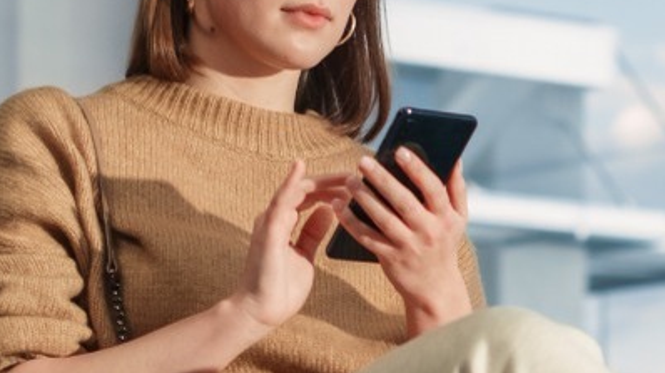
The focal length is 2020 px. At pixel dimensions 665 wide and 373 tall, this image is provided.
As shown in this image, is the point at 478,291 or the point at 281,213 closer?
the point at 281,213

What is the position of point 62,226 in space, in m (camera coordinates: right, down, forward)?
(-0.27, 0.04, 2.01)

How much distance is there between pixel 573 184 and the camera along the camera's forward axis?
452 cm

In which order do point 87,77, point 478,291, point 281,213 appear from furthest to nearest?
point 87,77, point 478,291, point 281,213

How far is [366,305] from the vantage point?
216 centimetres

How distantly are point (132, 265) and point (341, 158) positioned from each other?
0.36m

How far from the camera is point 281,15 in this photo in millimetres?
2181

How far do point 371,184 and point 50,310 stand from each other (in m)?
0.33

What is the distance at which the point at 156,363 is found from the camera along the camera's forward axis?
1.89 m

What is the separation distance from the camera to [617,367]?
4.31 m

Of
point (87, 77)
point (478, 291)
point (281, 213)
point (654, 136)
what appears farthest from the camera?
point (87, 77)

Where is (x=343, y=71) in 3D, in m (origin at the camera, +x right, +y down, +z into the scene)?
(0.01, -0.14, 2.43)

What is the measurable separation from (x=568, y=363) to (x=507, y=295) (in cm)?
317

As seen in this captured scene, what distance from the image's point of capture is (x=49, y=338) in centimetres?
193

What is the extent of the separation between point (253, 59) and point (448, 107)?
2487 millimetres

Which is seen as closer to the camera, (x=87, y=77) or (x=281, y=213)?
(x=281, y=213)

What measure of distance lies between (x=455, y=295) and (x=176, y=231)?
0.97 ft

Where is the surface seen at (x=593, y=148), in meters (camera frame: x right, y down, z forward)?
(0.58, -0.09, 4.48)

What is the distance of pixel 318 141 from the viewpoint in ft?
7.61

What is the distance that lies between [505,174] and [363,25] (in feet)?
7.40

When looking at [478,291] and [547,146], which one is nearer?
[478,291]

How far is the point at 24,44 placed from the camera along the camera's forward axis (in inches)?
200

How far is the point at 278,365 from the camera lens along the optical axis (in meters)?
2.04
